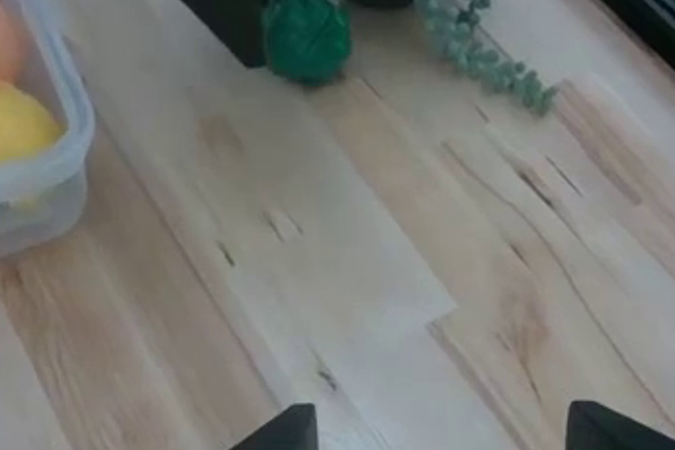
<question>How much does the wrist need to advance for the fingertips to be even with the trailing sprig?</question>
<answer>30.9 cm</answer>
<question>Could you tell me the side and height adjustment to line the gripper up with the trailing sprig?</question>
<answer>2.9 cm to the right, 8.9 cm up</answer>
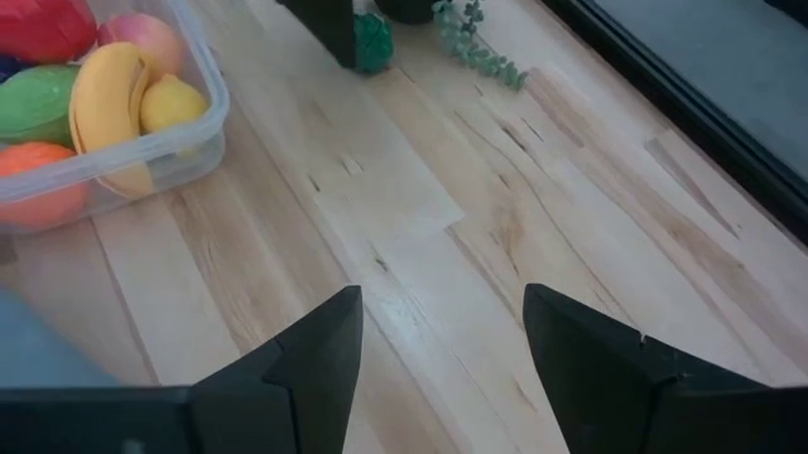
<question>How much does the wrist need to advance for the fingertips to be even with the trailing sprig near (461, 46)?</question>
<answer>30.2 cm</answer>
<question>Could you tell me the side and height adjustment to line the gripper up with the trailing sprig near (461, 46)?</question>
<answer>3.9 cm to the right, 8.1 cm up</answer>
